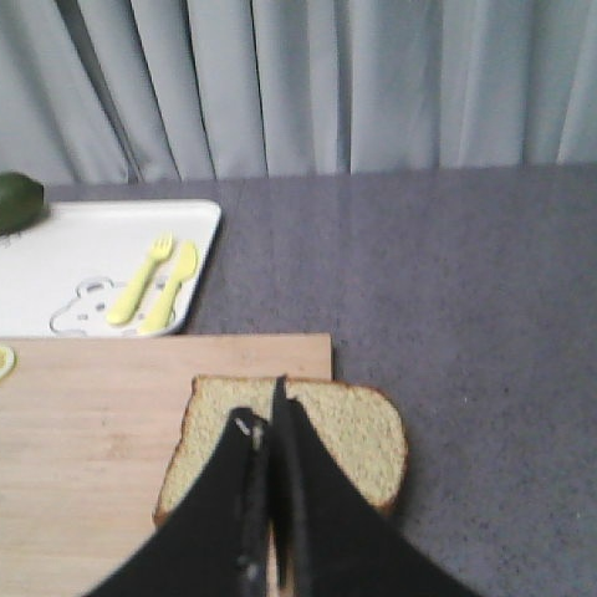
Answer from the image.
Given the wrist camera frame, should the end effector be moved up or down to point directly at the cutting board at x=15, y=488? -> Down.
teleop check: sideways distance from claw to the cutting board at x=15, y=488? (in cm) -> Left by 15.5 centimetres.
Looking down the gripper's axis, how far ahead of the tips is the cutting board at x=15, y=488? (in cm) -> 21.8 centimetres.
